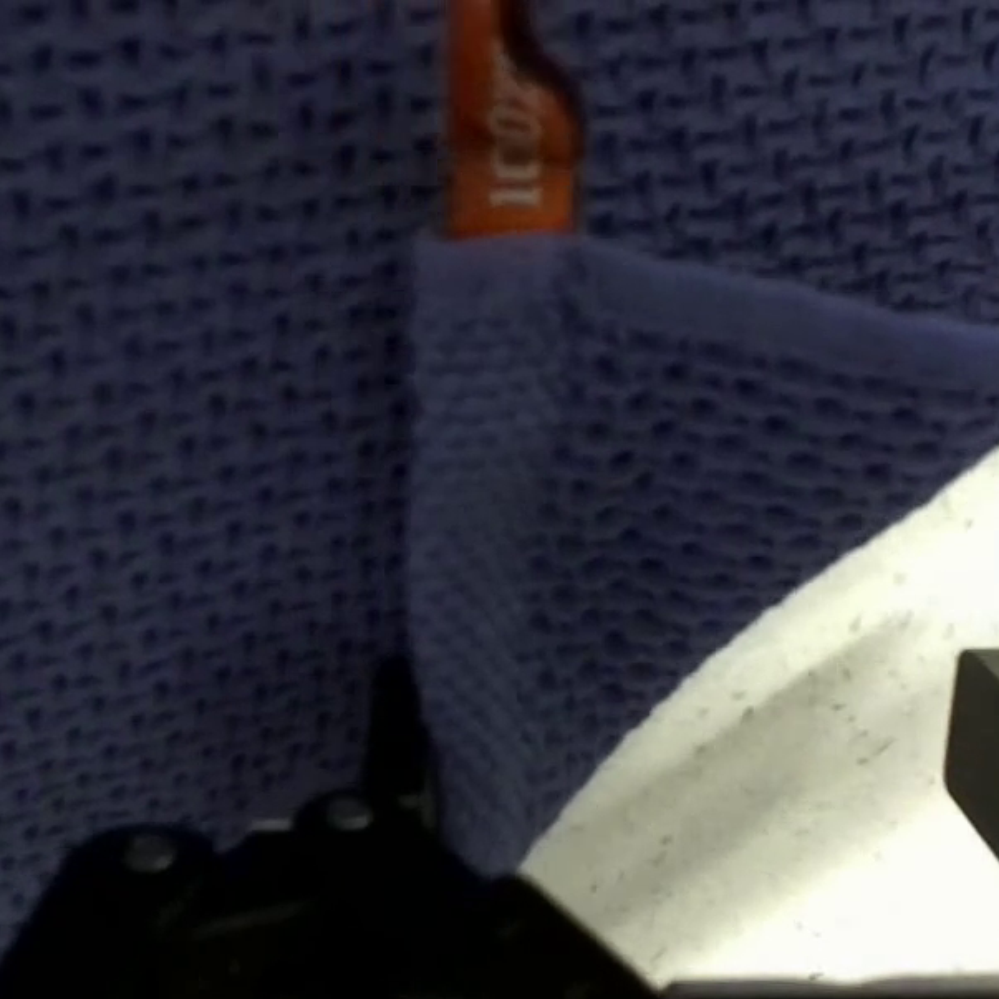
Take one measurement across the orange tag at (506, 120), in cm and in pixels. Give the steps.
True span: about 1.2 cm
Opposite edges: (446, 120), (577, 120)
Apparent span = 577 - 446 = 131 px
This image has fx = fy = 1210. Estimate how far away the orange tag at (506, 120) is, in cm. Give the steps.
Distance = focal length * true span / apparent span = 1210 * 1.2 / 131 = 11.1 cm
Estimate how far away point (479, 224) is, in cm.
11.8
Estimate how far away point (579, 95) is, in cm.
11.4
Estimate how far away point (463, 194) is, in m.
0.117
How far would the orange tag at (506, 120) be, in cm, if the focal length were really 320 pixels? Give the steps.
Distance = focal length * true span / apparent span = 320 * 1.2 / 131 = 2.9 cm
